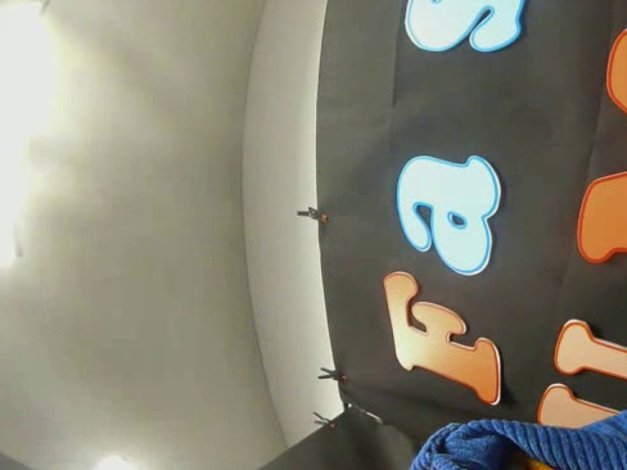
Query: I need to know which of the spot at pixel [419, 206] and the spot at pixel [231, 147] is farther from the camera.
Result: spot at pixel [231, 147]
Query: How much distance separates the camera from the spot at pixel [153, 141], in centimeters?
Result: 131.5
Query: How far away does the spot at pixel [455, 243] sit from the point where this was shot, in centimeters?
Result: 72.2
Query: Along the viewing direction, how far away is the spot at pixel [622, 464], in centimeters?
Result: 9.3
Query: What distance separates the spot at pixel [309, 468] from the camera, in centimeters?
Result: 99.6
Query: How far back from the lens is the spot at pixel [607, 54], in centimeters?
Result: 40.4
